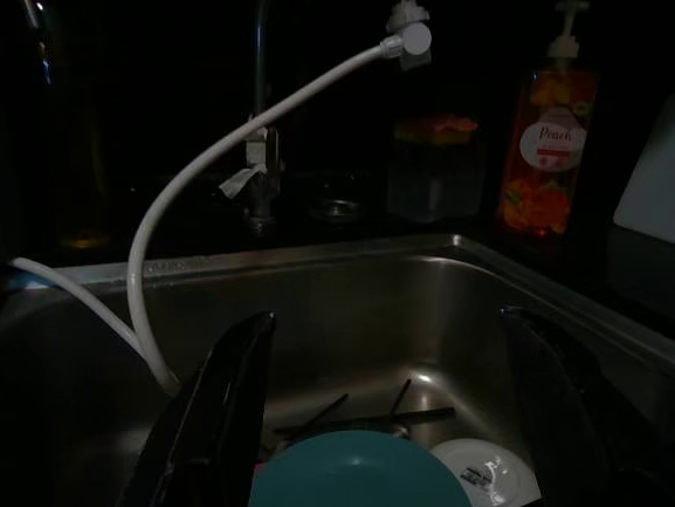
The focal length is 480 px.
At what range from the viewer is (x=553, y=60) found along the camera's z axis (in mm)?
552

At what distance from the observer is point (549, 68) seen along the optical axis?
550 millimetres

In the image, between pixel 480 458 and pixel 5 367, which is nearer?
pixel 5 367

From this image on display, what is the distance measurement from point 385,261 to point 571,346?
0.509m

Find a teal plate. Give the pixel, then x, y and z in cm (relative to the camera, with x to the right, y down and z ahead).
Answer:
[358,491], at (2.0, 23.2, 46.0)

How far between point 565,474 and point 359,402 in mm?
573

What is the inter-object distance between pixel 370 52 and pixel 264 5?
5.11 inches

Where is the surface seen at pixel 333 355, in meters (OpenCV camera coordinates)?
(-0.005, 0.132, 0.618)

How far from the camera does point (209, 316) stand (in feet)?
1.752

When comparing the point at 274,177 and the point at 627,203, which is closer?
the point at 274,177

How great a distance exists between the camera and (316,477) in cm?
47.2

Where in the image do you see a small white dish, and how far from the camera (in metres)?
(487, 474), 0.470 metres

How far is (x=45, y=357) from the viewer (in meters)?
0.433

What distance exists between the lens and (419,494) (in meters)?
0.448

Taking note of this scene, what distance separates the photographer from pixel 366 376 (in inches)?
25.35

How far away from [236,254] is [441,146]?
0.944 ft

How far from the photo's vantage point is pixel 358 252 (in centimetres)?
59.4

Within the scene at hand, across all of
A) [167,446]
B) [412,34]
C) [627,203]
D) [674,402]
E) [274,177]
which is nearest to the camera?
[167,446]

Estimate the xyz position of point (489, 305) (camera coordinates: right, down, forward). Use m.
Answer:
(0.184, 0.062, 0.569)
